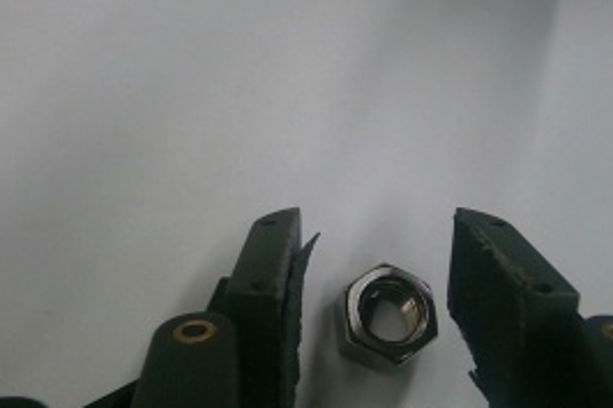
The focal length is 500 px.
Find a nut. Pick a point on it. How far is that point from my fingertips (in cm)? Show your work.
Where the fingertips would meet: at (376, 252), depth ~ 11.4 cm
Nut: at (386, 284), depth ~ 11.3 cm
Forward = object depth - fingertip depth = 11.3 - 11.4 = -0.1 cm
Right of the fingertips ~ 0.2 cm
Down from the fingertips ~ 0.7 cm
Distance = sqrt(forward**2 + right**2 + down**2) = sqrt((-0.1)**2 + 0.2**2 + 0.7**2) = 0.7 cm
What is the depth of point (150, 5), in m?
0.15
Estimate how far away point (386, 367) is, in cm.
11.1
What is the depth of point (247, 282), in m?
0.07
